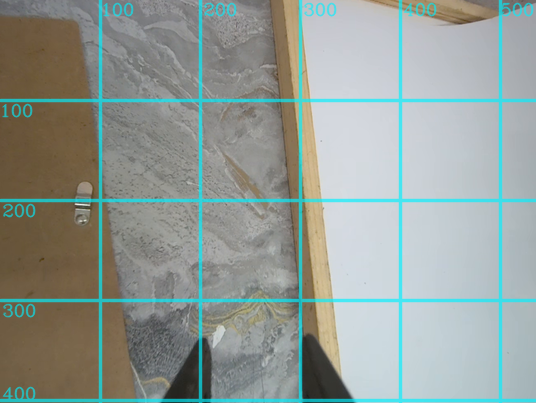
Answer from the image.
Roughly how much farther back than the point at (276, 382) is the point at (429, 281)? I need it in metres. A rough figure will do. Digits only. 0.07
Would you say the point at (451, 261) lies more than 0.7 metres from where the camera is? No.
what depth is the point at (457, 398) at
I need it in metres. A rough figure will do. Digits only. 0.26
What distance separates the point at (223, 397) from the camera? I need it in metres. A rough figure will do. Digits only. 0.18
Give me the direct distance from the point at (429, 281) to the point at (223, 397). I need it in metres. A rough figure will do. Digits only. 0.20
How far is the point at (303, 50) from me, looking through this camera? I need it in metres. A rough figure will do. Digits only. 0.21
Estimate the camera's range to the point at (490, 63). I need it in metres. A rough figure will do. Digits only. 0.34
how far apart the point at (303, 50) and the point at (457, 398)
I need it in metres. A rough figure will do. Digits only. 0.30
